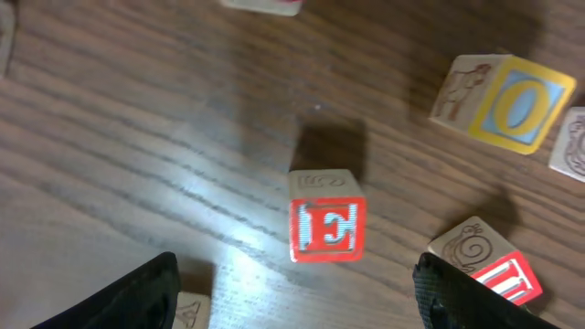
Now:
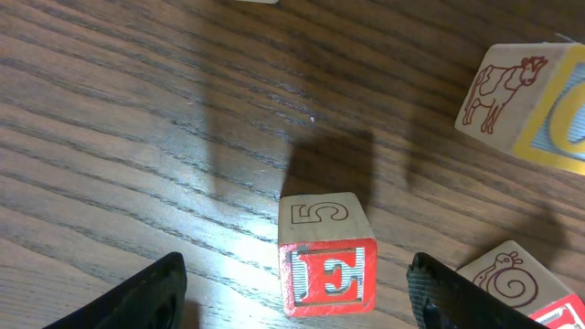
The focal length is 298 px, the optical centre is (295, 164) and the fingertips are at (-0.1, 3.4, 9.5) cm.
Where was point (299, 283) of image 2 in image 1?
[303, 234]
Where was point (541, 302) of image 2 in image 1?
[493, 259]
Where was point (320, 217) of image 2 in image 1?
[322, 184]
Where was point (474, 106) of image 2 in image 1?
[444, 101]
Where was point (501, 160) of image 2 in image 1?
[466, 147]
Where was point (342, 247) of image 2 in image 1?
[339, 203]
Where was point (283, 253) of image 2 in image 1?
[292, 208]
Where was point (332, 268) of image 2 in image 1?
[330, 222]
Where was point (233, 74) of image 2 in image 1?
[258, 69]
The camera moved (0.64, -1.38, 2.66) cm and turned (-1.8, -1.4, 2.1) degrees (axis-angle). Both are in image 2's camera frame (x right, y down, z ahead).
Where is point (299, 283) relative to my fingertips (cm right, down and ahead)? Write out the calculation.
Match in image 1: (303, 234)
Lens distortion: small
Without the rotation = (303, 234) rotated by (1.8, 1.4, -2.1) degrees = (313, 224)
Shift in y = 224 - 283 = -59 px
Pixels from centre = 224 - 164 = 60 px
Depth = (focal length * move down - pixels from centre * move ahead) / shift = (298 * (-1.38) - 60 * 2.66) / (-59) = (-411.24 - 159.6) / (-59) = -570.84 / (-59) = 9.7 cm
Right of the camera = (x - centre x) * depth / focal length = (299 - 295) * 9.7 / 298 = 0.1 cm
Down from the camera = (y - centre y) * depth / focal length = (283 - 164) * 9.7 / 298 = 3.9 cm
From the fingertips = (right, down, depth) - fingertips = (0.1, 3.9, 9.7) - (-0.1, 3.4, 9.5) = (0.2, 0.5, 0.2) cm
Between the fingers? yes
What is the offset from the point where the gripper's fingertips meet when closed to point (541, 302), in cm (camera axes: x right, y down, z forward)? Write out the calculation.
Match in image 1: (493, 259)
Lens distortion: small
Without the rotation = (493, 259) rotated by (1.8, 1.4, -2.1) degrees = (505, 243)
Shift in y = 243 - 302 = -59 px
Pixels from centre = 243 - 164 = 79 px
Depth = (focal length * move down - pixels from centre * move ahead) / shift = (298 * (-1.38) - 79 * 2.66) / (-59) = (-411.24 - 210.14) / (-59) = -621.38 / (-59) = 10.5 cm
Right of the camera = (x - centre x) * depth / focal length = (541 - 295) * 10.5 / 298 = 8.7 cm
Down from the camera = (y - centre y) * depth / focal length = (302 - 164) * 10.5 / 298 = 4.9 cm
From the fingertips = (right, down, depth) - fingertips = (8.7, 4.9, 10.5) - (-0.1, 3.4, 9.5) = (8.8, 1.5, 1.0) cm
Between the fingers? no
